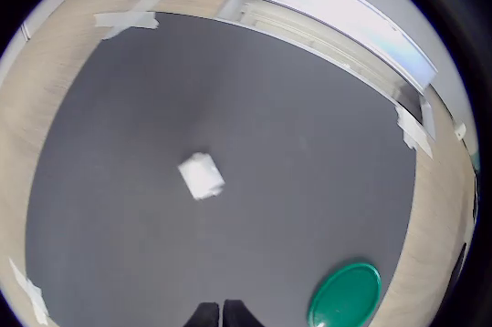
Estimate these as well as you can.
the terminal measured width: 2.4 cm
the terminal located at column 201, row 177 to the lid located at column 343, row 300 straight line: 16.9 cm
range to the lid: 18.0 cm
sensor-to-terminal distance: 18.4 cm
